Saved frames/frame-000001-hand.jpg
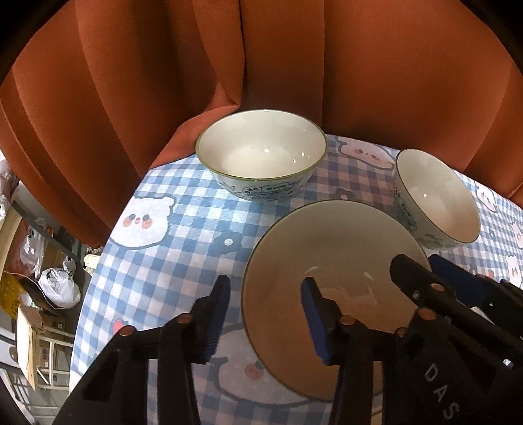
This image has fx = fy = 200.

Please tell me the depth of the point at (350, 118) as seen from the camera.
Roughly 274mm
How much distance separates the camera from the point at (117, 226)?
Roughly 217mm
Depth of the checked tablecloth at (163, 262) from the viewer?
Roughly 187mm
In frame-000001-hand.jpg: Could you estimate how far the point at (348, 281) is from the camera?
Roughly 143mm
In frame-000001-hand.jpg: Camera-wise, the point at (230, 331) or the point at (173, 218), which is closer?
The point at (230, 331)
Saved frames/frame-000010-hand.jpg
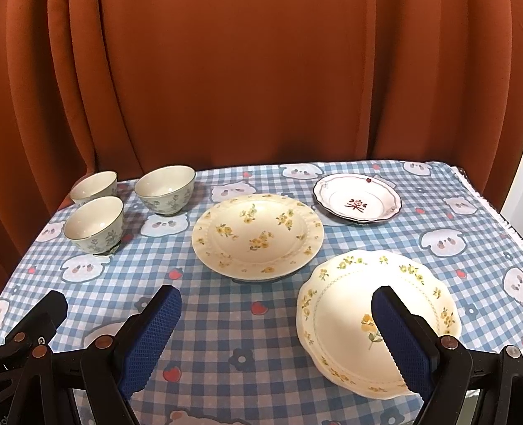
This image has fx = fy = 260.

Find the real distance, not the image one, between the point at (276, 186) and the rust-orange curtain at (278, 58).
Roughly 291mm
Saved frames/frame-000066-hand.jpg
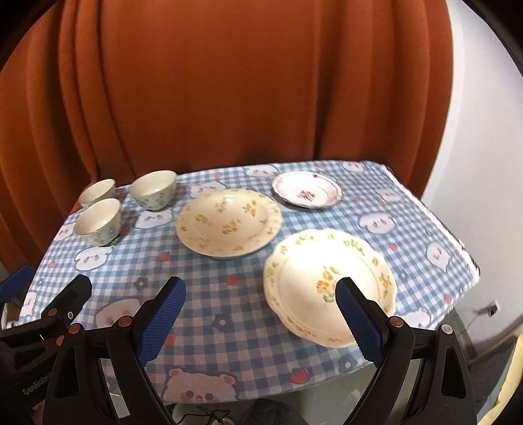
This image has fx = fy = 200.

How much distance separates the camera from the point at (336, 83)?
Roughly 484mm
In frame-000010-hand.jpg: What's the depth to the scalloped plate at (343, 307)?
Roughly 299mm
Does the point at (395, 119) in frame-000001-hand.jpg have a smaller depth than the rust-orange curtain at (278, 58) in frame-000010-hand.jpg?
Yes
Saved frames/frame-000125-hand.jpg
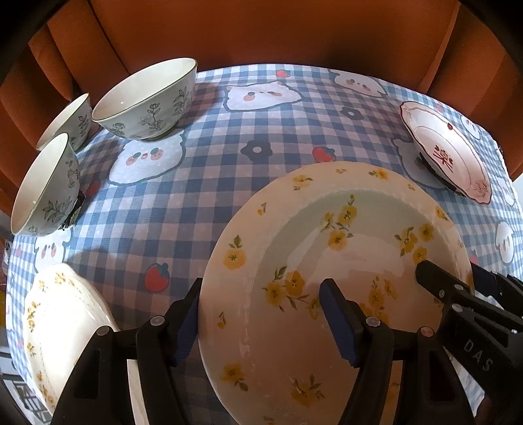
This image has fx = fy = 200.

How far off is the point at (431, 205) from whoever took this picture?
Roughly 118mm
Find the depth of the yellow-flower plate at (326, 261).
Roughly 129mm
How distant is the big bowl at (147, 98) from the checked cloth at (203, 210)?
Roughly 110mm
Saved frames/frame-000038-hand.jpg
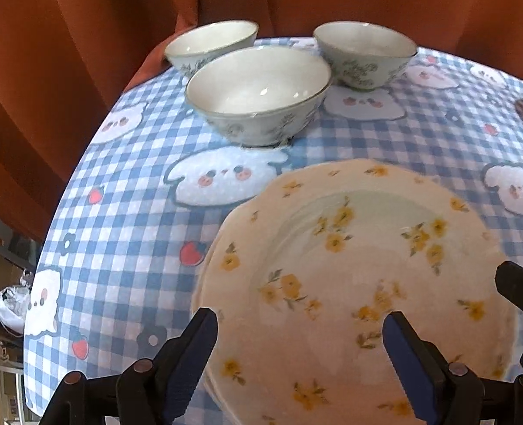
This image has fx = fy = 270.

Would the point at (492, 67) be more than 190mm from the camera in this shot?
Yes
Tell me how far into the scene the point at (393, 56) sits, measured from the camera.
Roughly 274mm
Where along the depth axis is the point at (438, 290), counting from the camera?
Roughly 148mm
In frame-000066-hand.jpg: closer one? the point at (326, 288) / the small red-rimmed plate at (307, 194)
The point at (326, 288)
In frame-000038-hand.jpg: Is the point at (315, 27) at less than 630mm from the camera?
Yes
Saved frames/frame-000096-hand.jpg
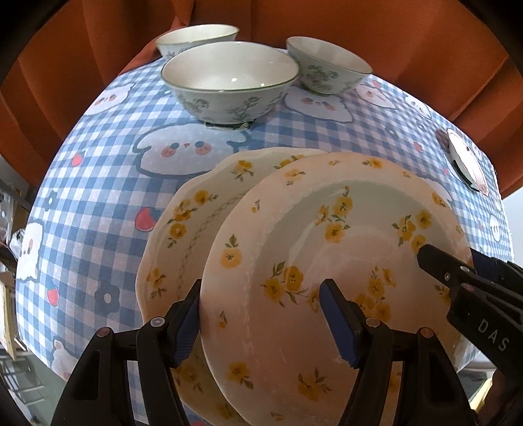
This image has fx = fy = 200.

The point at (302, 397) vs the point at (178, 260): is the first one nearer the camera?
Yes
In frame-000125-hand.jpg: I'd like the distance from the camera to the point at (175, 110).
Roughly 158mm
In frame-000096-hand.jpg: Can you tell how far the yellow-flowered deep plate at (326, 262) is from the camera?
Roughly 128mm
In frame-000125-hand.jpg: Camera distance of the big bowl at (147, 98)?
Roughly 119mm
